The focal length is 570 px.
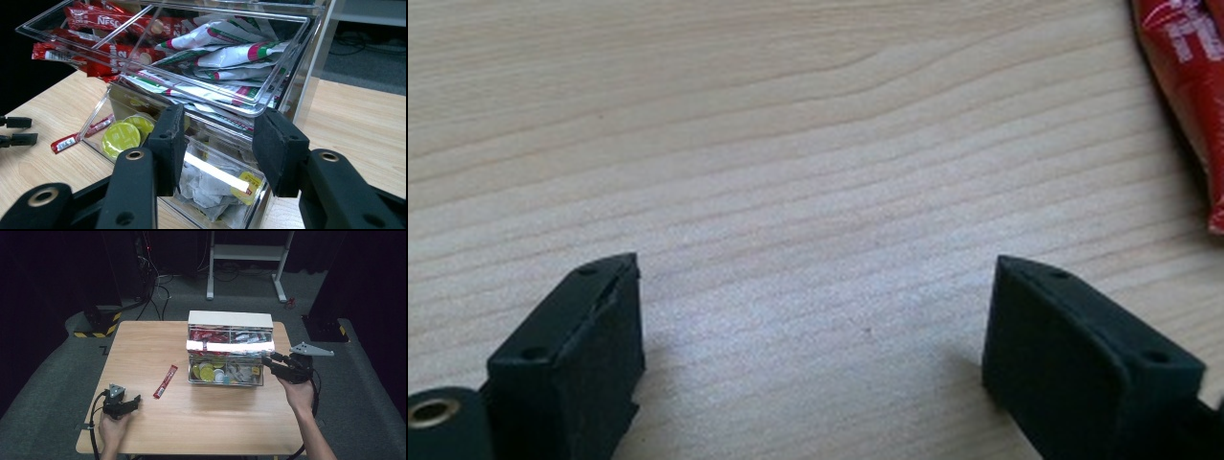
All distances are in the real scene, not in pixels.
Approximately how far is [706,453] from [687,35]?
4.28 inches

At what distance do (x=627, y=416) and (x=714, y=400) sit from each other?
1.7 centimetres

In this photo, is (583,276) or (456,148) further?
(456,148)

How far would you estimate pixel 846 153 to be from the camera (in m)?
0.134

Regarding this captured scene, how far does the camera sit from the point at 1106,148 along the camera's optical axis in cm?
14.3

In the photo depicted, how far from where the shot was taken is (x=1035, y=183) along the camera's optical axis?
0.442 ft

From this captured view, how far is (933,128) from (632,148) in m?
0.071

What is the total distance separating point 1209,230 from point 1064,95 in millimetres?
46

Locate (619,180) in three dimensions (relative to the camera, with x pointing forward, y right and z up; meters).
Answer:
(0.124, -0.044, 0.011)

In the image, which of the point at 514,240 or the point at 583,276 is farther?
the point at 514,240

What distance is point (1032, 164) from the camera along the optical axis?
13.8cm

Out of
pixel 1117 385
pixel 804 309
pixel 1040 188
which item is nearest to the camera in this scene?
pixel 1117 385

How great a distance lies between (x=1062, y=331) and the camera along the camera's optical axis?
0.231ft

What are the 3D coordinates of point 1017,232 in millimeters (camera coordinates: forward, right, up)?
(126, 42, -1)

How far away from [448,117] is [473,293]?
0.051m

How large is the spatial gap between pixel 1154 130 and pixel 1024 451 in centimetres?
9.0

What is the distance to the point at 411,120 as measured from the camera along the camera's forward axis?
0.420ft

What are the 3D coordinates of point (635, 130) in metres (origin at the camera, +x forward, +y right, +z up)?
(0.132, -0.043, 0.024)

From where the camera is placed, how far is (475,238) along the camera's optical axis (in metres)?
0.112

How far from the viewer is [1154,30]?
6.34 inches

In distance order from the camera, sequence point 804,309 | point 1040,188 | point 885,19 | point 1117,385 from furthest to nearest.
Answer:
point 885,19 > point 1040,188 > point 804,309 > point 1117,385

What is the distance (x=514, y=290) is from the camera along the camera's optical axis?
0.106m

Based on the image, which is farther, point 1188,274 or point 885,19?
point 885,19
